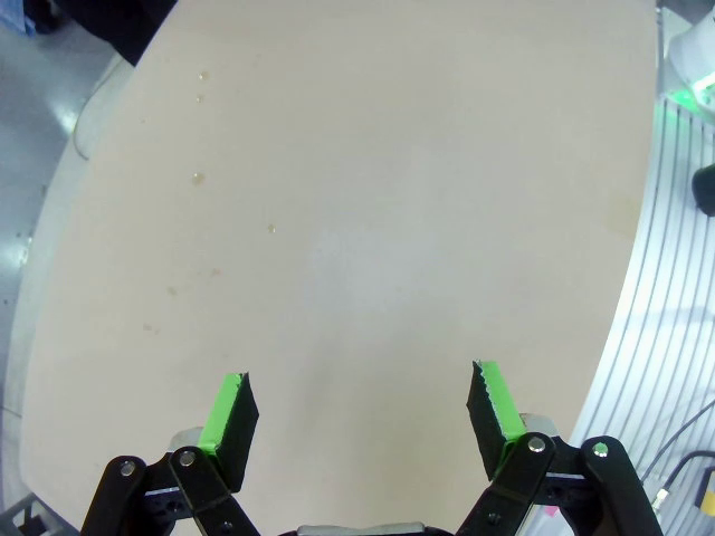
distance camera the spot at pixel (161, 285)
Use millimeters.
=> It's roughly 380 mm from the lens.
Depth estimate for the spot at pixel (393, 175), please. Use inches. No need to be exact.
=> I'd say 15 in.
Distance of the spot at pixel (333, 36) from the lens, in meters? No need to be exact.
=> It's roughly 0.39 m from the lens.
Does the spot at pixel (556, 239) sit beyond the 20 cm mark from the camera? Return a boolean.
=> true
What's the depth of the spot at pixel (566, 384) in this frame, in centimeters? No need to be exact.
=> It's about 34 cm away.
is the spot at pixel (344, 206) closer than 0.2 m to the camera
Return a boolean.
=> false
